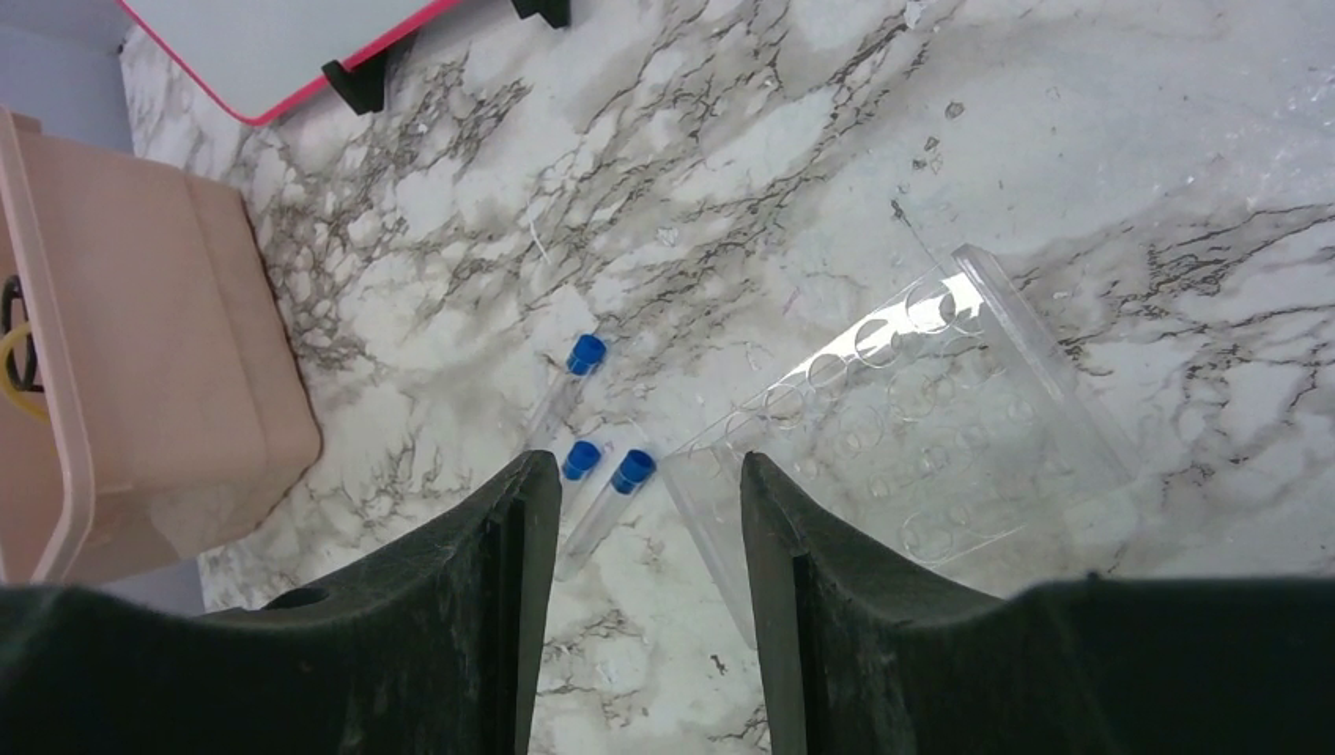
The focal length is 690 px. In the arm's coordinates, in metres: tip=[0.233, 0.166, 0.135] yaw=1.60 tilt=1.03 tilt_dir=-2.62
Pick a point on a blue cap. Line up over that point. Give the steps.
Blue cap: at (591, 349)
Where the gripper would land: (868, 428)
Offset right in the image ≈ -0.125 m
Offset up in the image ≈ 0.032 m
Image right, in the arm's axes = (cos(yaw), sin(yaw)) = (cos(1.60), sin(1.60)) = (-0.029, 1.000)
Image up, in the arm's axes = (-sin(yaw), cos(yaw)) = (-1.000, -0.029)
Move = offset right · image right + offset up · image up = -0.125 · (-0.029, 1.000) + 0.032 · (-1.000, -0.029) = (-0.028, -0.126) m
Goal = tip + move = (0.233, 0.166) + (-0.028, -0.126) = (0.205, 0.040) m
Distance to move = √((-0.028)² + (-0.126)²) = 0.129 m
Lined up to begin with (within 0.02 m)? 0.129 ≥ 0.02, so no
